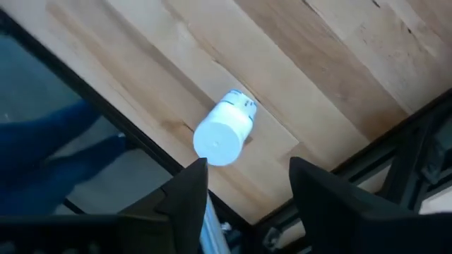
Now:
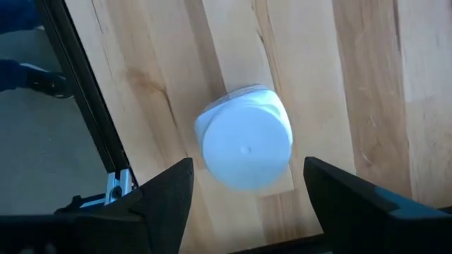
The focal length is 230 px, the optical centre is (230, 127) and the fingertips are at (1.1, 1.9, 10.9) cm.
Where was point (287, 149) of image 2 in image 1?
[237, 139]
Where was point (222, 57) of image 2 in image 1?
[203, 86]
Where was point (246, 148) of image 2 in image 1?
[217, 145]
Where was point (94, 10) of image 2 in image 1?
[126, 100]
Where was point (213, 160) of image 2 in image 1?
[205, 156]
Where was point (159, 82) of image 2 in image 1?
[179, 120]
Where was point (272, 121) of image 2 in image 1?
[223, 127]
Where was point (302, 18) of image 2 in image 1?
[233, 34]
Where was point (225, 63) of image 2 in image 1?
[206, 88]
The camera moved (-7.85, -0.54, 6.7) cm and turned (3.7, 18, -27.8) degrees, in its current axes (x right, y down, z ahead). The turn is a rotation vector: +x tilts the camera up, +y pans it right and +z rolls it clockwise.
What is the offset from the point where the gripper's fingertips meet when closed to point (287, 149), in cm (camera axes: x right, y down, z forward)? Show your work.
In image 1: (237, 139)
Lens distortion: small
With the camera's turn undone = (237, 139) rotated by (-3.7, -18, 27.8) degrees = (155, 138)
Disparity in x = 155 - 287 = -132 px
Pixels from centre = 155 - 230 = -75 px
Depth = (focal length * move right - pixels from centre * move ahead) / disparity = (230 * (-7.85) - (-75) * 6.7) / (-132) = (-1805.5 - (-502.5)) / (-132) = -1303 / (-132) = 9.9 cm
Right of the camera = (x - centre x) * depth / focal length = (287 - 230) * 9.9 / 230 = 2.5 cm
Down from the camera = (y - centre y) * depth / focal length = (149 - 127) * 9.9 / 230 = 0.9 cm
From the fingertips = (right, down, depth) - fingertips = (2.5, 0.9, 9.9) - (1.1, 1.9, 10.9) = (1.4, -1.0, -1.0) cm
Between the fingers? maybe
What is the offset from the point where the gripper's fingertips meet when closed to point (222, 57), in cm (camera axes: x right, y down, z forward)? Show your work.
In image 1: (203, 86)
Lens distortion: small
With the camera's turn undone = (203, 86) rotated by (-3.7, -18, 27.8) degrees = (149, 72)
Disparity in x = 149 - 222 = -73 px
Pixels from centre = 149 - 230 = -81 px
Depth = (focal length * move right - pixels from centre * move ahead) / disparity = (230 * (-7.85) - (-81) * 6.7) / (-73) = (-1805.5 - (-542.7)) / (-73) = -1262.8 / (-73) = 17.3 cm
Right of the camera = (x - centre x) * depth / focal length = (222 - 230) * 17.3 / 230 = -0.6 cm
Down from the camera = (y - centre y) * depth / focal length = (57 - 127) * 17.3 / 230 = -5.3 cm
From the fingertips = (right, down, depth) - fingertips = (-0.6, -5.3, 17.3) - (1.1, 1.9, 10.9) = (-1.7, -7.2, 6.4) cm
Between the fingers? no
